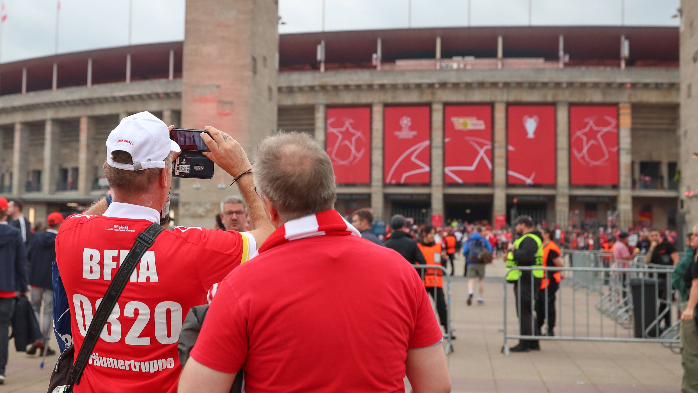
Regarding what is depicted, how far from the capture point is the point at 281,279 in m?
1.39

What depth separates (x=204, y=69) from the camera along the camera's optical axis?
15625 millimetres

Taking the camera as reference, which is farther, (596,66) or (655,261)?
(596,66)

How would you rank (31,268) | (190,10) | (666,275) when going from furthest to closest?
(190,10)
(666,275)
(31,268)

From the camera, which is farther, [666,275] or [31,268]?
[666,275]

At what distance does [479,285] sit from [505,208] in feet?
93.2

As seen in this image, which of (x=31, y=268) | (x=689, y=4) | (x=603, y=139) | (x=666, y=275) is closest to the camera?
(x=31, y=268)

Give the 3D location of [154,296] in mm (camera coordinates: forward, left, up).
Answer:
(1740, 691, -354)

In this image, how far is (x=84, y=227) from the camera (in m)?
1.84

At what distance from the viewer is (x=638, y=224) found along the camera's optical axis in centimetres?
3838

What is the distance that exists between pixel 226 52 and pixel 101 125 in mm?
34423

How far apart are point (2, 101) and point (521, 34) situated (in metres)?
46.3

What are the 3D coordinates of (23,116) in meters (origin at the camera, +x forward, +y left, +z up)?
(44.53, 29.63, 7.23)

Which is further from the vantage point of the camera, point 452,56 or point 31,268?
point 452,56

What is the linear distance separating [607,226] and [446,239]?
2484 cm

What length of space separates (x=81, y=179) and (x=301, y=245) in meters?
47.5

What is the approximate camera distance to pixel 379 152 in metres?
38.1

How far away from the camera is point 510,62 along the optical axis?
130 feet

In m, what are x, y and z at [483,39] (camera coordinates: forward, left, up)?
(40.56, -11.17, 12.96)

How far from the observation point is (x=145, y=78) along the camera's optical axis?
47.0 meters

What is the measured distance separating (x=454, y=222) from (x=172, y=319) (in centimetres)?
3406

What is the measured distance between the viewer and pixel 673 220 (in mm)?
39344

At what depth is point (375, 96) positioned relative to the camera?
3853 cm
